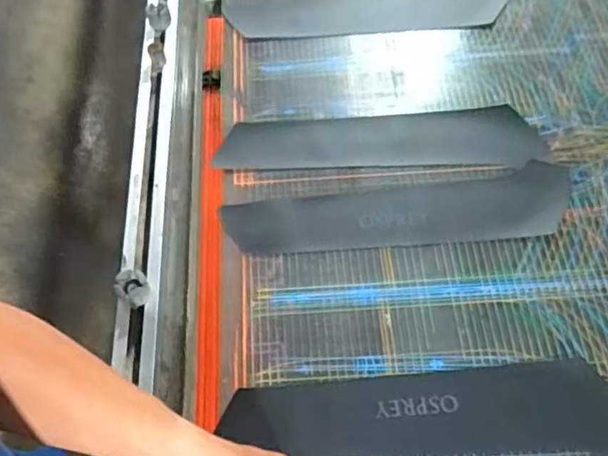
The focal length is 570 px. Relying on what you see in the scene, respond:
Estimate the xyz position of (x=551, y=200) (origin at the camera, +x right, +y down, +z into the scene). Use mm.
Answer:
(333, -36, 791)

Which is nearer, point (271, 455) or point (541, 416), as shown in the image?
point (271, 455)

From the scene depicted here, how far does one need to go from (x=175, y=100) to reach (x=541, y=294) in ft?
2.021

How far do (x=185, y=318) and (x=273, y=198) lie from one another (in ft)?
0.692

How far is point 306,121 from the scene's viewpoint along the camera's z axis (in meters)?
0.892

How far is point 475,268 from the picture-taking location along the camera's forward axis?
747 mm

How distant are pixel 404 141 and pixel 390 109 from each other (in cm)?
7.0

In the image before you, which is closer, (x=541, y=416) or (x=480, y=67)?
(x=541, y=416)

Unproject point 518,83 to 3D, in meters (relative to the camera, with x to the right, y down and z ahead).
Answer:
(0.330, -0.223, 0.907)

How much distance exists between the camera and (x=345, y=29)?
0.982 metres

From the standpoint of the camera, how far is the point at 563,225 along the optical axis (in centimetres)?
77.3

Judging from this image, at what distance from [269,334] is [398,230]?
224 mm

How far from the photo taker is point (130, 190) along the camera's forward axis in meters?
0.789

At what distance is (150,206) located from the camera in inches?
31.11

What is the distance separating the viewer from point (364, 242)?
2.537 ft

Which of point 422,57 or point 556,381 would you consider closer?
point 556,381

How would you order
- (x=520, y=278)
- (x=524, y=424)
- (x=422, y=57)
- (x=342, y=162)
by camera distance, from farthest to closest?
(x=422, y=57), (x=342, y=162), (x=520, y=278), (x=524, y=424)

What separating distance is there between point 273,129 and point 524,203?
376 mm

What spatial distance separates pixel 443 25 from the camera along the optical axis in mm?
981

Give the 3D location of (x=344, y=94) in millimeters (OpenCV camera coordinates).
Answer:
(62, -207, 904)

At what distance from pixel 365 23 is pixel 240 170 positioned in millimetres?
354

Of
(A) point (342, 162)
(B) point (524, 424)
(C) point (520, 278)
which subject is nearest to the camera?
(B) point (524, 424)

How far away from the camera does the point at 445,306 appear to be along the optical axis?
0.722m
